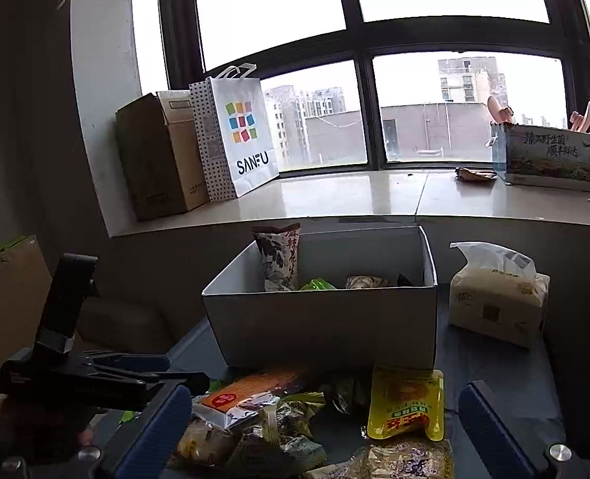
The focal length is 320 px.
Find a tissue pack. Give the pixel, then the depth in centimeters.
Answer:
[496,297], 35.5 centimeters

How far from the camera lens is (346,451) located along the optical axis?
0.884ft

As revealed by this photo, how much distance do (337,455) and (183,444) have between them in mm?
170

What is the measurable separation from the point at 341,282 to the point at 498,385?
0.321 metres

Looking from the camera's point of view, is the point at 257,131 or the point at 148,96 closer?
the point at 148,96

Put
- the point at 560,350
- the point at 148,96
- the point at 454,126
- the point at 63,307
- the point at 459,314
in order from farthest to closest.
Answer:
the point at 454,126
the point at 148,96
the point at 560,350
the point at 459,314
the point at 63,307

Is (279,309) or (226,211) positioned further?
(226,211)

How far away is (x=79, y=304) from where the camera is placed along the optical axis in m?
0.188

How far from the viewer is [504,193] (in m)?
0.599

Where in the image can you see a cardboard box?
[160, 154]

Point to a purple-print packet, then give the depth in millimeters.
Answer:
(412, 470), 203 millimeters

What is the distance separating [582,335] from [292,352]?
0.568m

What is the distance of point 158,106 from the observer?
2.781ft

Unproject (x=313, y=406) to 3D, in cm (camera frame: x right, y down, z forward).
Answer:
(1.7, 16.5, 29.1)

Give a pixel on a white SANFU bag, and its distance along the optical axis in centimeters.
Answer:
(243,139), 104.0 centimeters

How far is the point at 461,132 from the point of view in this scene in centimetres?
93.7

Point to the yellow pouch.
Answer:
(407, 405)

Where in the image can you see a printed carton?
(556, 158)

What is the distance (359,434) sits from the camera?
0.939ft

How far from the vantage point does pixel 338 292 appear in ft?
1.140

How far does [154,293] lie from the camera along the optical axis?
3.052 ft

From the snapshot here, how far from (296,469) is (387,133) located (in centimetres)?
104.1

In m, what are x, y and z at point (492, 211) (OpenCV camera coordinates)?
(0.345, -0.062, 0.496)
